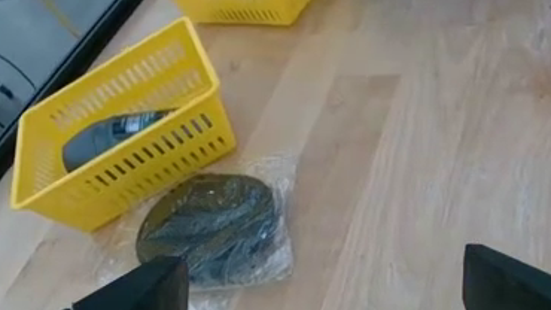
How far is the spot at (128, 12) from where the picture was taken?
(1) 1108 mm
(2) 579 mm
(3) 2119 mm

2

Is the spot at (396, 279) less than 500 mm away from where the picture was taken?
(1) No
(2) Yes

2

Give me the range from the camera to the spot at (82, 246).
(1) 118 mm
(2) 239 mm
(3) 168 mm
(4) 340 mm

4

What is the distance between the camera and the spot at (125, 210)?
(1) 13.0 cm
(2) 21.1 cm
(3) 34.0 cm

3

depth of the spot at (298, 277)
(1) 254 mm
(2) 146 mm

1

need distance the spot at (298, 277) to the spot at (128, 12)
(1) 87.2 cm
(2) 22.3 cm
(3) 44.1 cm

3

